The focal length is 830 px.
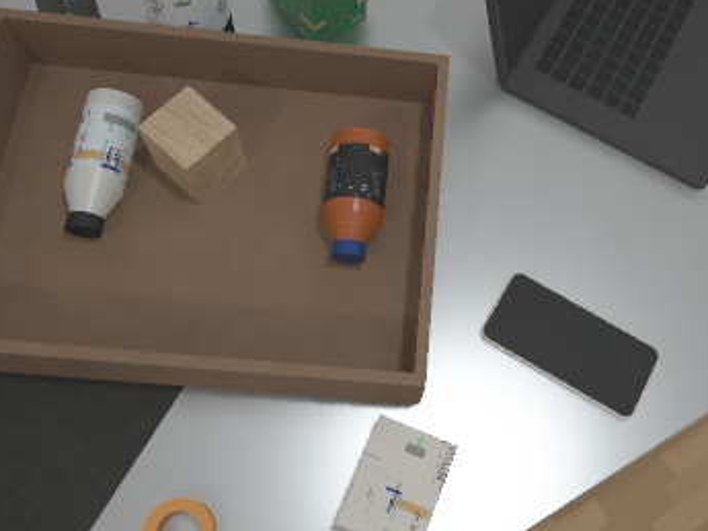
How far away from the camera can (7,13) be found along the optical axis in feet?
2.475

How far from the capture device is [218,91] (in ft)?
2.656

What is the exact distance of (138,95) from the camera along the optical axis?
0.809 meters

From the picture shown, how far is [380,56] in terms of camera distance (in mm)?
738

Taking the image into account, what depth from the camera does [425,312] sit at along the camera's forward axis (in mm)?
659

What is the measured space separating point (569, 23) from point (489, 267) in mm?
278

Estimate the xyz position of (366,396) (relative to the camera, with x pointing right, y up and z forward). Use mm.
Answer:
(13, -107, 698)

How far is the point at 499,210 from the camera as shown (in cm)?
77.0

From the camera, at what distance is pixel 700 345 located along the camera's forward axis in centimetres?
72.4

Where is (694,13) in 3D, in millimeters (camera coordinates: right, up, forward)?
(360, 266, 828)

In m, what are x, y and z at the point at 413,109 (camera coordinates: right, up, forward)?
(0.060, 0.153, 0.801)

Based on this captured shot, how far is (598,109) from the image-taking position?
791 millimetres

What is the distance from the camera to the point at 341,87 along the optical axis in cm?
79.4
